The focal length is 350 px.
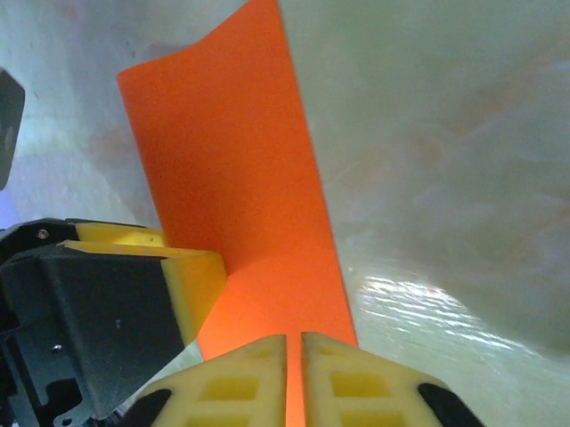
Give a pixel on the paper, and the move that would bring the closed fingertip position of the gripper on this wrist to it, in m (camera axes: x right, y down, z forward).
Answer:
(232, 151), offset (-0.025, -0.062, 0.050)

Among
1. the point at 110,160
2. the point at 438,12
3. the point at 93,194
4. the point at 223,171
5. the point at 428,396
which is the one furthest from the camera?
the point at 93,194

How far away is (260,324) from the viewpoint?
0.164m

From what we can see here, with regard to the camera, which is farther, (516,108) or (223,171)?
(223,171)

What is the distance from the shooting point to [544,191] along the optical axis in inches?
3.01

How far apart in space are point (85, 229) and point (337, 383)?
147mm

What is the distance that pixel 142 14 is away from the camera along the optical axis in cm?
16.2

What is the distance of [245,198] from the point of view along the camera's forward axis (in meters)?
0.145

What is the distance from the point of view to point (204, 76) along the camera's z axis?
14.3 centimetres

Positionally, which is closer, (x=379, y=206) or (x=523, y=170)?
(x=523, y=170)

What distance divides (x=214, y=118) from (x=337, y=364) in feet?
0.359

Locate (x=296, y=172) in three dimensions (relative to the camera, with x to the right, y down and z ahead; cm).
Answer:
(0.3, -1.5, 12.4)

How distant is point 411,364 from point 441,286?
33 mm

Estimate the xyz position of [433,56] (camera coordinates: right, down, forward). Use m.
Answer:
(0.036, -0.039, 0.084)

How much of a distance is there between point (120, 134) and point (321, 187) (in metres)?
0.152

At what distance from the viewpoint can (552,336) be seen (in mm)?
83

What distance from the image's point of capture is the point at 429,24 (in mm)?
83

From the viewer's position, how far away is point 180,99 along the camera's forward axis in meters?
0.155
